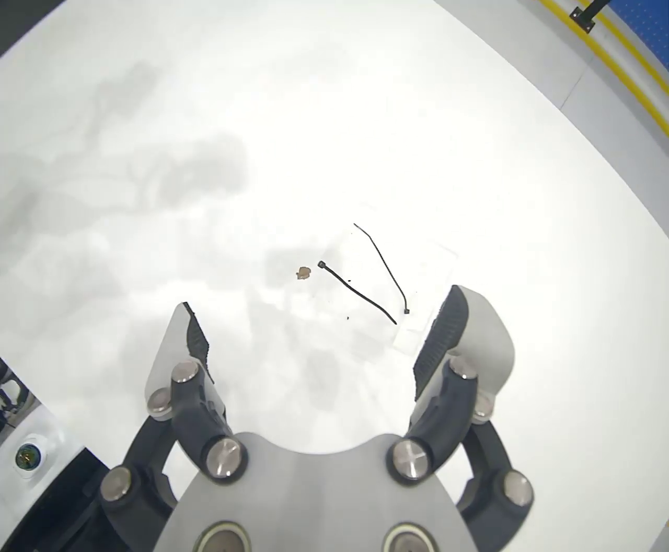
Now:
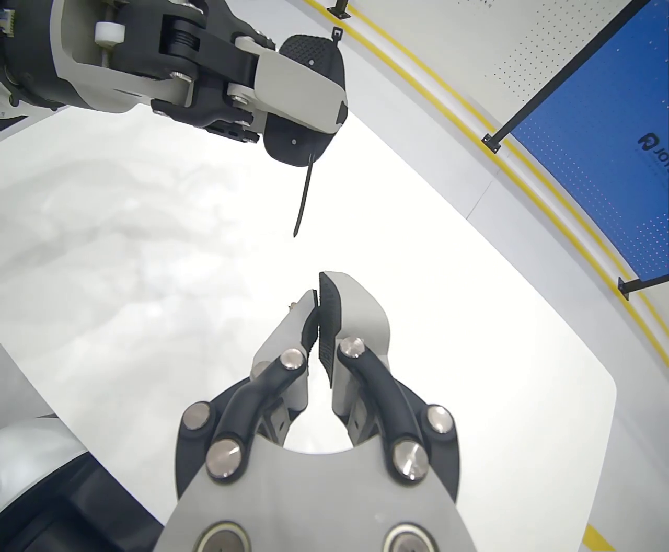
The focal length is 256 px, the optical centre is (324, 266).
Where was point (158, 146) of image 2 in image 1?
[111, 72]
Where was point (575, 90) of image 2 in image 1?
out of view
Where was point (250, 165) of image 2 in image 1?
[232, 74]
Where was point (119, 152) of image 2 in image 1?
[68, 92]
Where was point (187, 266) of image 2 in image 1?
[163, 232]
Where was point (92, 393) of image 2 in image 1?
[82, 390]
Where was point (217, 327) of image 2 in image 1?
[209, 308]
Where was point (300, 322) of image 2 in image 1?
moved
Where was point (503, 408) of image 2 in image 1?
[596, 395]
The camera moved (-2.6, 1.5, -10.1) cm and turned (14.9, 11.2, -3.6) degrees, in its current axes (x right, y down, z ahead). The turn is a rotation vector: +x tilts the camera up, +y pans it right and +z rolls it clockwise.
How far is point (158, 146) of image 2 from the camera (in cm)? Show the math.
Match in image 1: (111, 72)
Lens distortion: too large to triangulate
Depth by eye ≈ 34.1 cm
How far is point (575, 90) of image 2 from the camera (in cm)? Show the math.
Match in image 1: out of view, so can't triangulate
Depth by eye ≈ 107.6 cm
